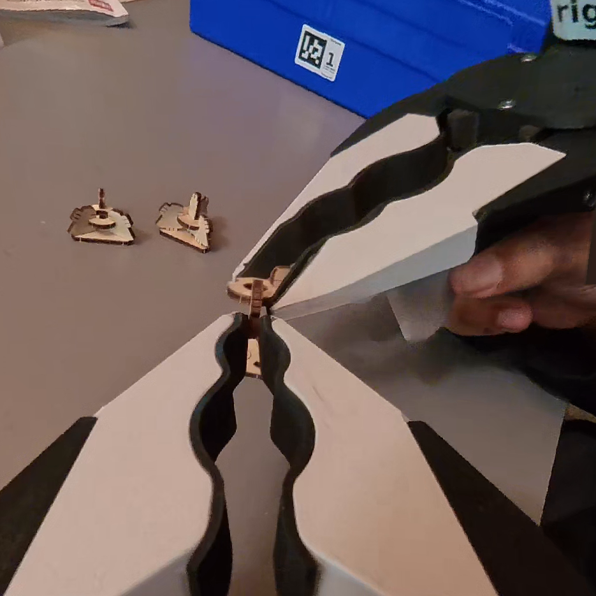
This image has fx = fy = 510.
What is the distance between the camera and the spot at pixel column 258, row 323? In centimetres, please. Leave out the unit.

14.6

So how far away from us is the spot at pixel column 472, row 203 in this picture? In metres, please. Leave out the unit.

0.161

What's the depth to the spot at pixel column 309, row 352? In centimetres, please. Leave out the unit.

11.6

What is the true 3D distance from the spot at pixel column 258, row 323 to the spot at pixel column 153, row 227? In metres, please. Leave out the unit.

0.163

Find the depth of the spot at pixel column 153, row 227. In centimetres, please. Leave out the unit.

28.7

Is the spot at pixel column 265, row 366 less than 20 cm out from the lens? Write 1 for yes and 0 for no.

1

